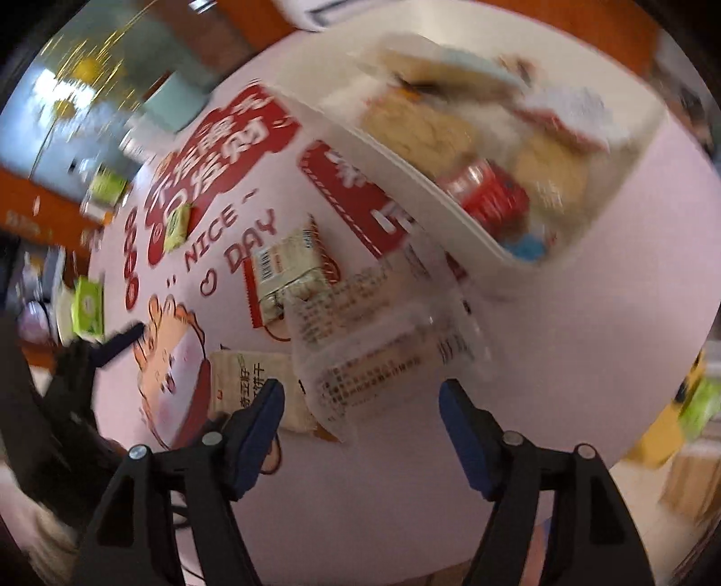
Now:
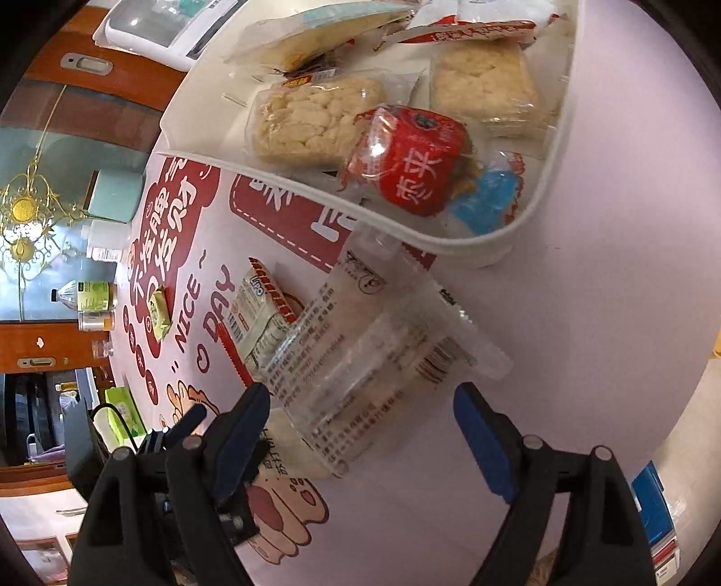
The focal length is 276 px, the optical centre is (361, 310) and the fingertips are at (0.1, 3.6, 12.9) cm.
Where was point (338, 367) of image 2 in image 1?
[374, 324]
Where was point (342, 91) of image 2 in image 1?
[451, 125]
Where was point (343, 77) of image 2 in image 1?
[453, 114]
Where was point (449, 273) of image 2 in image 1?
[471, 293]
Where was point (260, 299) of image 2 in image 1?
[306, 250]
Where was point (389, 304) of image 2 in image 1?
[429, 293]
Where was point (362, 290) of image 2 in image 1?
[413, 275]
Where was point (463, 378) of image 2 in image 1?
[457, 372]
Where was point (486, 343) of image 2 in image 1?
[486, 351]
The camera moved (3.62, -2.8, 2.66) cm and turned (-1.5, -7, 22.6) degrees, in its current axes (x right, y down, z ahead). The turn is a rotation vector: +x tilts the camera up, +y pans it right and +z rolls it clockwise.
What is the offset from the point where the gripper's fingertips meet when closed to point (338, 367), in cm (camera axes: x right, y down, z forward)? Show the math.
Match in image 1: (374, 324)
Lens distortion: small
With the camera's turn undone = (374, 324) rotated by (1.5, 7, -22.6) degrees = (410, 304)
Disparity in x = 410 - 338 = 72 px
Pixels from centre = 410 - 361 = 49 px
Depth = (focal length * move right - pixels from centre * move ahead) / disparity = (276 * 3.62 - 49 * 2.66) / 72 = (999.12 - 130.34) / 72 = 868.78 / 72 = 12.1 cm
Right of the camera = (x - centre x) * depth / focal length = (338 - 361) * 12.1 / 276 = -1.0 cm
Down from the camera = (y - centre y) * depth / focal length = (367 - 310) * 12.1 / 276 = 2.5 cm
Offset = (right, down, depth) - fingertips = (-1.0, 2.5, 12.1) - (0.1, 3.6, 12.9) = (-1.1, -1.1, -0.8) cm
Between the fingers? maybe
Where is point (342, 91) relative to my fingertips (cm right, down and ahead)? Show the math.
Match in image 1: (451, 125)
Lens distortion: too large to triangulate
Depth by eye ≈ 11.8 cm
Right of the camera ≈ -1.1 cm
Down from the camera ≈ -12.2 cm
Offset = (right, down, depth) - fingertips = (-1.1, -12.2, 11.8) - (0.1, 3.6, 12.9) = (-1.2, -15.8, -1.1) cm
Between the fingers? no
